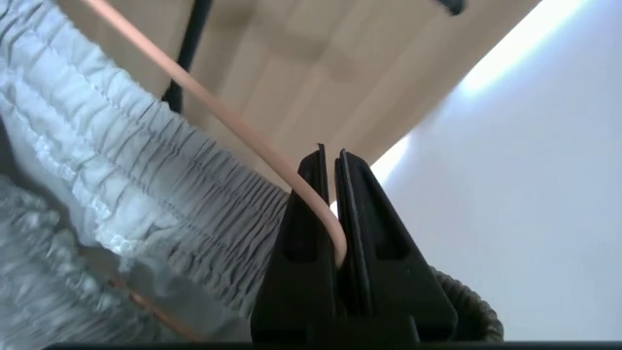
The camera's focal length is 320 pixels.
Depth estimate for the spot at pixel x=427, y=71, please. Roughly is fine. 84 centimeters
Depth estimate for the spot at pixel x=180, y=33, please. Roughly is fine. 64 centimeters
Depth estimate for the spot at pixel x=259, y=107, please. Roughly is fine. 90 centimeters
